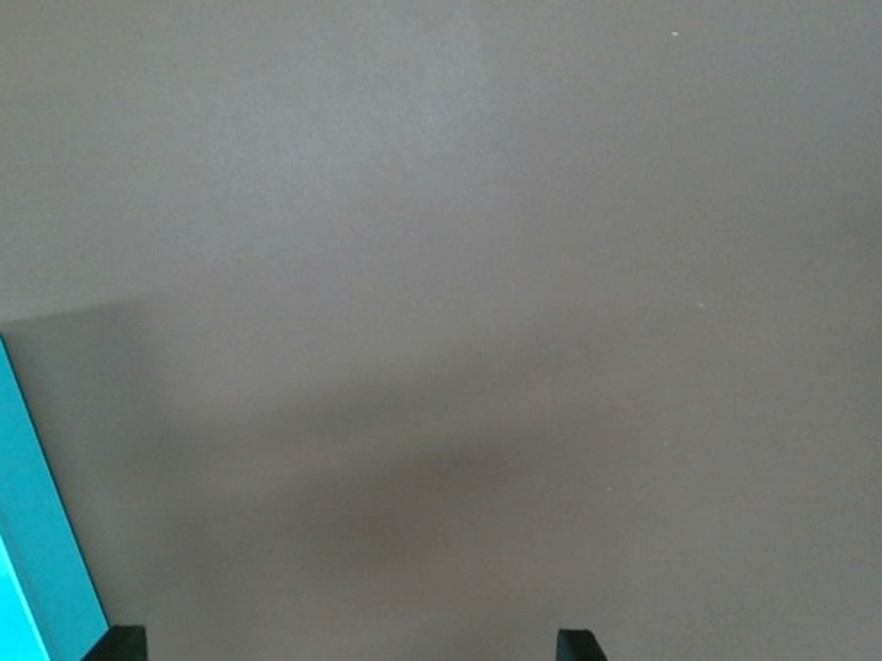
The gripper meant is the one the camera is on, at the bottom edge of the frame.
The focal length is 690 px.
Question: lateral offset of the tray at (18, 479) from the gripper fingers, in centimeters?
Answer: Estimate: 25 cm to the left.

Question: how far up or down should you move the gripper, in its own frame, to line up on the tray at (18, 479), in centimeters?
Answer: It's 4 cm down in the gripper's frame.

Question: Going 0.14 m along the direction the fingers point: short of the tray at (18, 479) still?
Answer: yes

